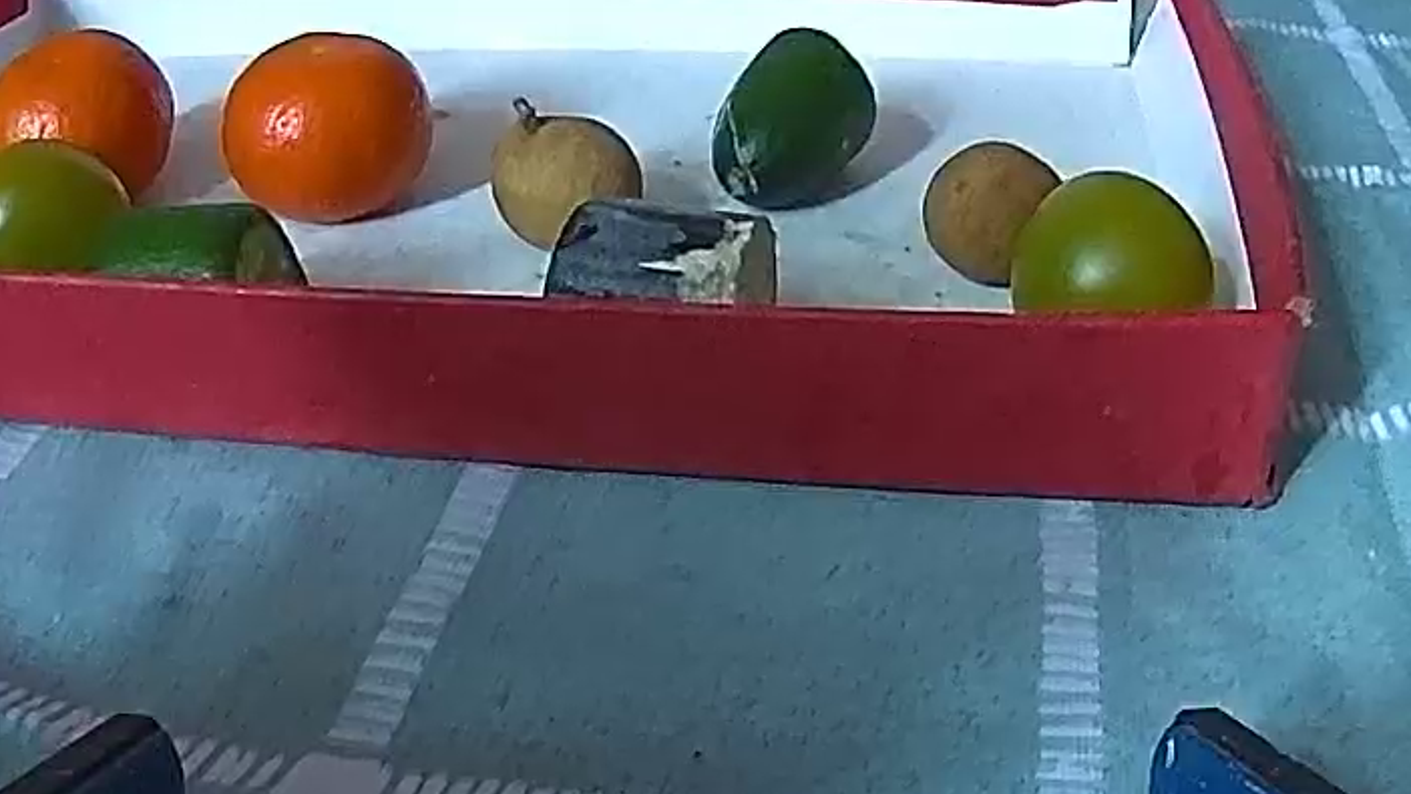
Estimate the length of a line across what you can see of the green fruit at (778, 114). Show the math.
Physical span ≈ 2.8 cm
Endpoints: (734, 86), (851, 161)
Span in the image = sqrt((851 - 734)^2 + (161 - 86)^2) = 139 px
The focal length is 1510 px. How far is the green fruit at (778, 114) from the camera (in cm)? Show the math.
Depth = focal length * physical span / span in the image = 1510 * 2.8 / 139 = 30.4 cm
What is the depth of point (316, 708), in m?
0.191
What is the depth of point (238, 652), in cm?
20.1
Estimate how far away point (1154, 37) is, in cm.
34.9
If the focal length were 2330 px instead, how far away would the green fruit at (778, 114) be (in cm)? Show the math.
Depth = focal length * physical span / span in the image = 2330 * 2.8 / 139 = 46.9 cm
